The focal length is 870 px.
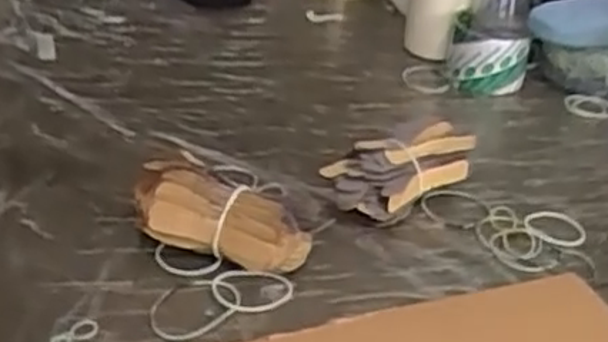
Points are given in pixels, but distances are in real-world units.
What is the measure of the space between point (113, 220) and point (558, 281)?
320mm

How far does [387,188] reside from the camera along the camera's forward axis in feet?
2.080

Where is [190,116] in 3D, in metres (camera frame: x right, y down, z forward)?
(-0.097, -0.047, 0.778)

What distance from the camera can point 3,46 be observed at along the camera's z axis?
2.818ft

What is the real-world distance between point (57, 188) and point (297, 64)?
30.9cm

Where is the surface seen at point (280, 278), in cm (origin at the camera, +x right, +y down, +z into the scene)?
(-1.6, 7.3, 59.1)

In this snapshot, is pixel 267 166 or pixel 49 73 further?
pixel 49 73

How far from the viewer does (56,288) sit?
1.863 feet

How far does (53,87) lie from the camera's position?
802 millimetres

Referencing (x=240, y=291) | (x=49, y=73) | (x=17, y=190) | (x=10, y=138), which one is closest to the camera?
(x=240, y=291)

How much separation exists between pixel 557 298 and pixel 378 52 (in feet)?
1.421

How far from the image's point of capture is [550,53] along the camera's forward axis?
34.75 inches

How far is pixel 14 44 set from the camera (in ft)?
2.828

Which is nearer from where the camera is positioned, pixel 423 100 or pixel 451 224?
pixel 451 224

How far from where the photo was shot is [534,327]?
0.550m

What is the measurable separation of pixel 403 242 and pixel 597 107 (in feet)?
1.085

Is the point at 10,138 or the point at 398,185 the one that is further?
the point at 10,138

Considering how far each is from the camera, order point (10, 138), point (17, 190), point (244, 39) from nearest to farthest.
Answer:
point (17, 190), point (10, 138), point (244, 39)

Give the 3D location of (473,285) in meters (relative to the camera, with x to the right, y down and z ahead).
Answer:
(0.119, 0.081, 0.604)

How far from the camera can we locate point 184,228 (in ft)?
1.947

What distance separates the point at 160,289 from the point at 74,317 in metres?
0.058

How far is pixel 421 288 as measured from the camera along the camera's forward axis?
0.598 metres

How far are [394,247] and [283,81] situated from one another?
0.265 meters
